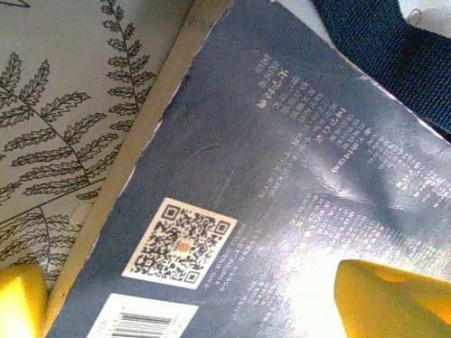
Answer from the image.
If the image were flipped top to bottom before planning, on which side, right or left, would the strap seen at (397,40) appear? Right
Is the strip of image to the left of the strap seen at (397,40) narrower than the strip to its right? No
